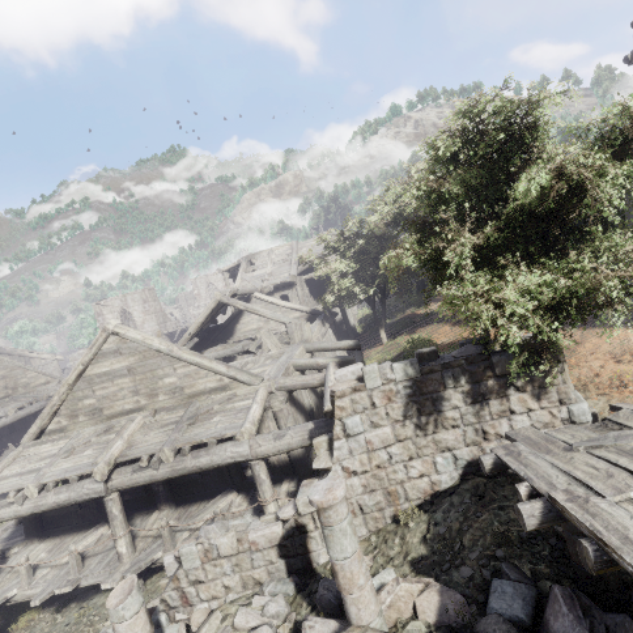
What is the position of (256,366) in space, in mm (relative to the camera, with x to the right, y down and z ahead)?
(-2373, 1979, 17463)

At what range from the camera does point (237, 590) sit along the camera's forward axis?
9.57 m

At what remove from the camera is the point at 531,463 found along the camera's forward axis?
5994 mm

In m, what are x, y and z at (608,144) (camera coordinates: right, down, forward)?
(5.10, -3.00, 6.80)

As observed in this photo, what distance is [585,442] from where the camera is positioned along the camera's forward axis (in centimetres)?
590

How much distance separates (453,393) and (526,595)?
3472 millimetres

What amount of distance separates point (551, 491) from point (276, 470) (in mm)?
10046

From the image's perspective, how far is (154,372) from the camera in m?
14.2

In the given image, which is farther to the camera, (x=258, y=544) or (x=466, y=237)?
(x=258, y=544)

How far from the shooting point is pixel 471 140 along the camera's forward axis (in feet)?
28.8

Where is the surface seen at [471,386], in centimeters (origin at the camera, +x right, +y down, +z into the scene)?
(321, 141, 862)

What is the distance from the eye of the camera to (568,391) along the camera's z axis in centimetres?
841

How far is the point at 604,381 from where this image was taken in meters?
10.7

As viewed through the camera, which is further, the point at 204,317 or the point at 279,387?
the point at 204,317

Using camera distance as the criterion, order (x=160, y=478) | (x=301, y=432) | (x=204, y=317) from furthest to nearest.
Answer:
(x=204, y=317), (x=160, y=478), (x=301, y=432)

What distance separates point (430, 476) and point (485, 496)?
1.12 metres

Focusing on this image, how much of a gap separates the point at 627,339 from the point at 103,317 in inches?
1780

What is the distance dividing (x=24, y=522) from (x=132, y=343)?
688 cm

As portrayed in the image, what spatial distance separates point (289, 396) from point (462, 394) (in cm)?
680

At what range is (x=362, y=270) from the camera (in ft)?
78.8

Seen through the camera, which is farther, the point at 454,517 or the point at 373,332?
the point at 373,332

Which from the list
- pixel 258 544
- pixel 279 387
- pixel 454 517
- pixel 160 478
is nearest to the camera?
pixel 454 517

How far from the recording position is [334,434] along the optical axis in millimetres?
9049
